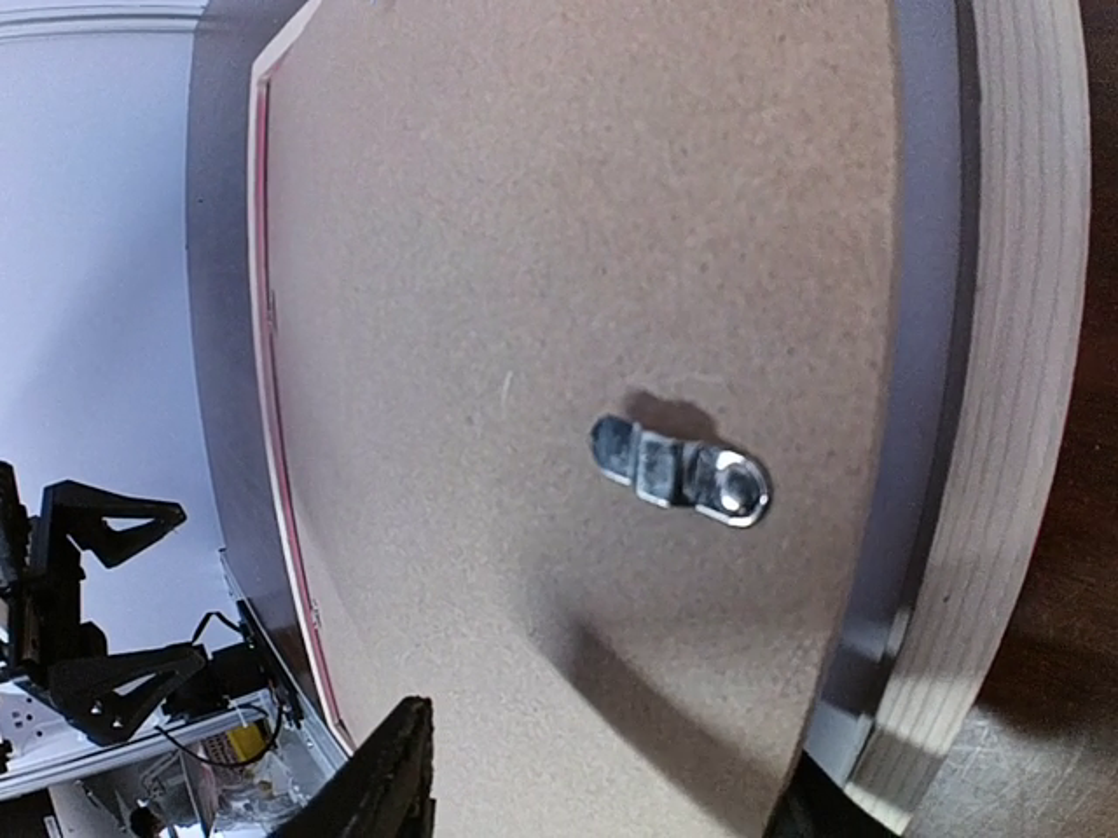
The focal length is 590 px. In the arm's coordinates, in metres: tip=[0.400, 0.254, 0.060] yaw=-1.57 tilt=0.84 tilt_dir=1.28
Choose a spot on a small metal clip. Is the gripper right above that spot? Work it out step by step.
Small metal clip: at (720, 480)
Spot straight below the gripper: (623, 703)
Error right in the image ≈ 0.019 m
Error up in the image ≈ 0.048 m
Image right, in the arm's axes = (cos(yaw), sin(yaw)) = (cos(-1.57), sin(-1.57)) = (0.001, -1.000)
Image up, in the arm's axes = (-sin(yaw), cos(yaw)) = (1.000, 0.001)
Move = error right * image right + error up * image up = 0.019 * (0.001, -1.000) + 0.048 * (1.000, 0.001) = (0.048, -0.019) m
Goal = tip + move = (0.400, 0.254) + (0.048, -0.019) = (0.448, 0.235) m
Distance to move = sqrt(0.048^2 + (-0.019)^2) = 0.052 m
Lined up (within 0.02 m)? 0.052 >= 0.02, so no
